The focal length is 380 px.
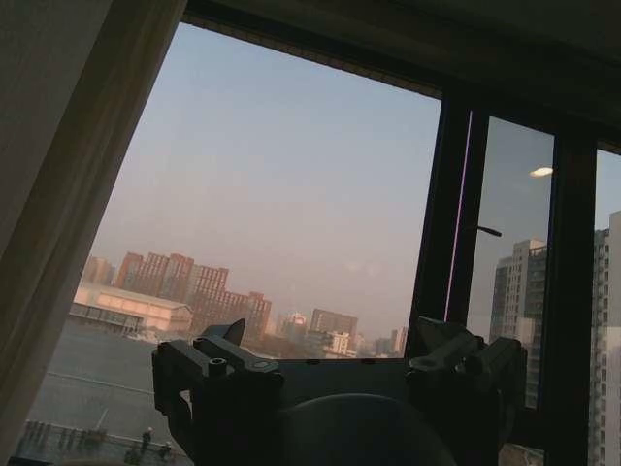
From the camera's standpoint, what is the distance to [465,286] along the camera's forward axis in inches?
57.55

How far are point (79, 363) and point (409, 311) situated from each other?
3.711 ft

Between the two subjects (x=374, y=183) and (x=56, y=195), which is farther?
(x=374, y=183)

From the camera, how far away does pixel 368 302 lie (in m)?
1.395

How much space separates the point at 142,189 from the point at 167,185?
87 mm

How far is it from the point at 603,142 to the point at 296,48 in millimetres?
1421

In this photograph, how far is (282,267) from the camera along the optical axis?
53.99 inches

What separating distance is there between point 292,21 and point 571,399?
183.5cm

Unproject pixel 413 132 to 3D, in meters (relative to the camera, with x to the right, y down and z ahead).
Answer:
(0.425, -0.445, 1.596)

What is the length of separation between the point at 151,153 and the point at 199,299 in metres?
0.563

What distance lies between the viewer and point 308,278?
1.378 meters

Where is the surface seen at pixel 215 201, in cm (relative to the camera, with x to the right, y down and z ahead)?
(-35.1, -13.5, 138.6)

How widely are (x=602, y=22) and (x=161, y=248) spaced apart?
1.642 metres

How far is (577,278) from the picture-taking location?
1.521 m

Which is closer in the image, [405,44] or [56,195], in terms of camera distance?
[56,195]

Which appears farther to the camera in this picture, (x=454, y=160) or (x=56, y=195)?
(x=454, y=160)

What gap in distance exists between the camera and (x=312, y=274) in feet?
4.541

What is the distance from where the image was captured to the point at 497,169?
160.7cm

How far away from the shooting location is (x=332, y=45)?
158.7cm

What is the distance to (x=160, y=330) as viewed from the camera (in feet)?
4.127

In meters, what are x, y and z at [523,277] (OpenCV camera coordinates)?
(0.847, 0.155, 1.521)
